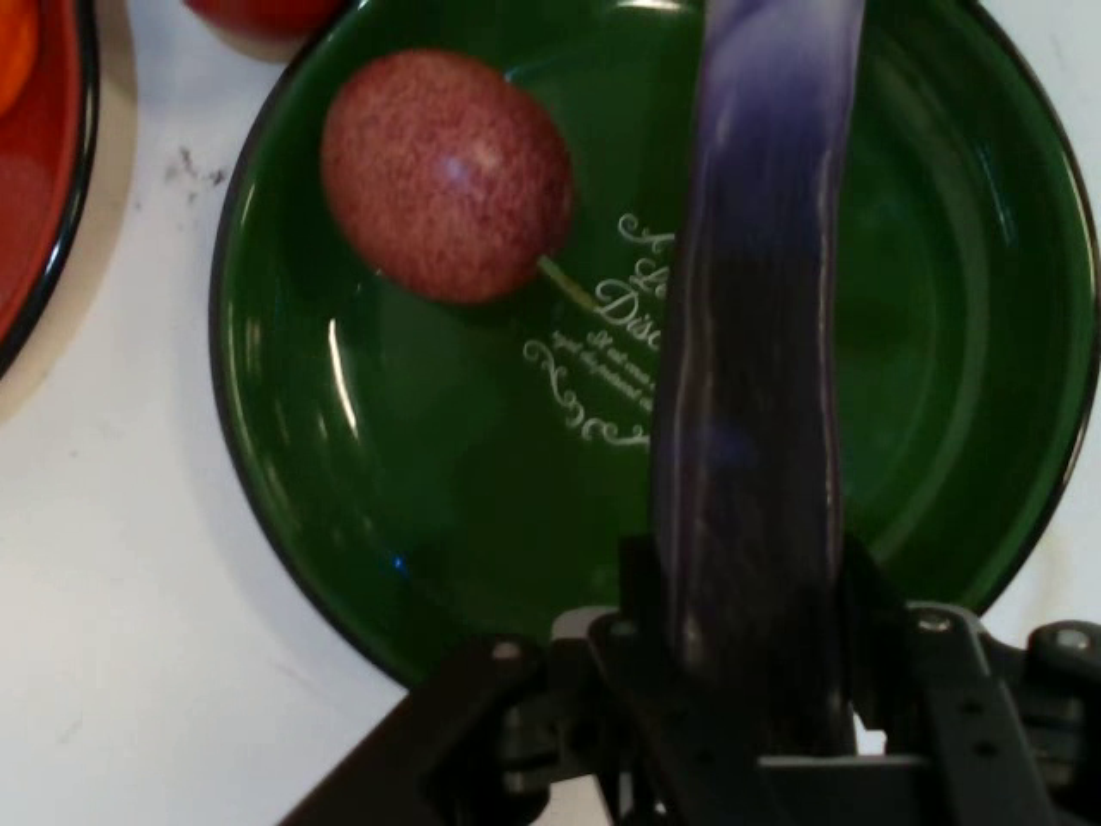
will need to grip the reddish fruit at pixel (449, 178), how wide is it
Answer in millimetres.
66 mm
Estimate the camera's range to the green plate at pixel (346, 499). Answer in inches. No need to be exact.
12 in
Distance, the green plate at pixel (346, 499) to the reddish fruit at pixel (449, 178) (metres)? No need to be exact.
0.10 m
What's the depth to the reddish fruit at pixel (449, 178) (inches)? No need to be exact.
10 in
